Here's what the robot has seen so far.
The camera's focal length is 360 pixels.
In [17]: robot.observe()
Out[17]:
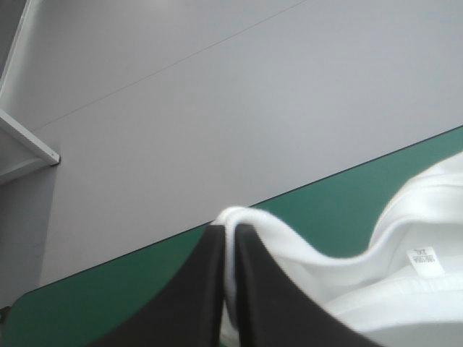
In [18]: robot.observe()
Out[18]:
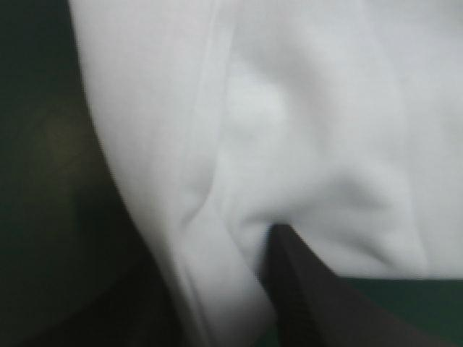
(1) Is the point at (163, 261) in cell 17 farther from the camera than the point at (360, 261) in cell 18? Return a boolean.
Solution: true
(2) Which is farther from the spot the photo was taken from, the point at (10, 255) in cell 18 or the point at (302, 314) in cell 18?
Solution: the point at (10, 255) in cell 18
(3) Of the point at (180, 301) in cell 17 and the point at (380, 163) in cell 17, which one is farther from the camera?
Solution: the point at (380, 163) in cell 17
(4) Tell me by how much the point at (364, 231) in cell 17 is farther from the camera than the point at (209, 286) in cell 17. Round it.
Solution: 0.30 meters
